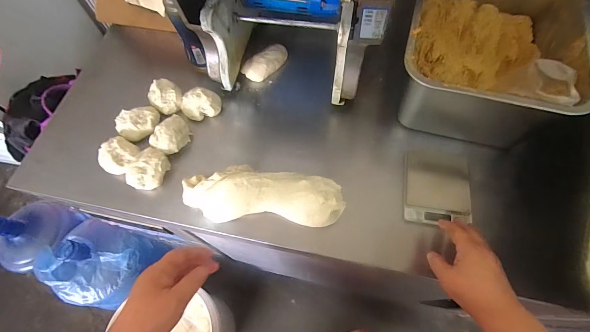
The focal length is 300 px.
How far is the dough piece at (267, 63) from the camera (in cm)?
63.8
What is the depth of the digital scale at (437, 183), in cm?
50.4
